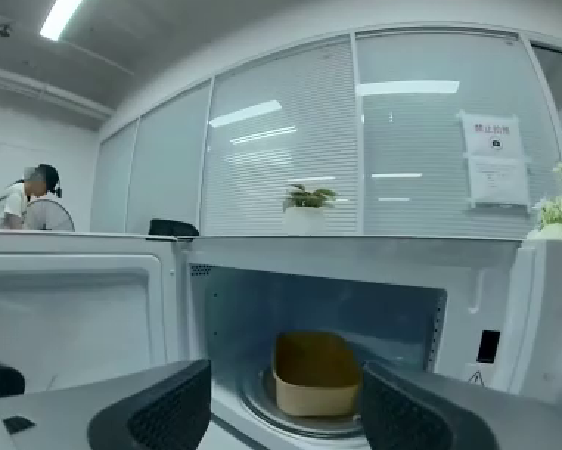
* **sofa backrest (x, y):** Can't see any sofa backrest.
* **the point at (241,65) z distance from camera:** 5.1 feet.
